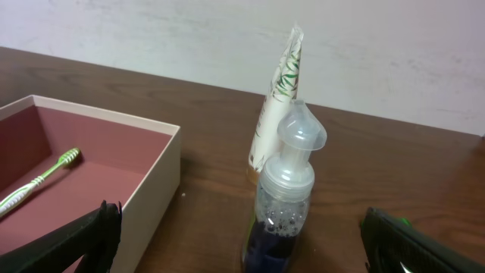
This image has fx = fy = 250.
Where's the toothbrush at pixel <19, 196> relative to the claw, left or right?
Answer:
left
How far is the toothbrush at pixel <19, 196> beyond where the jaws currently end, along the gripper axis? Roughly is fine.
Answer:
~13 centimetres
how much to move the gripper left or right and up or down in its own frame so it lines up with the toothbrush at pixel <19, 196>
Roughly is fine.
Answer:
left: 24 centimetres / down: 9 centimetres
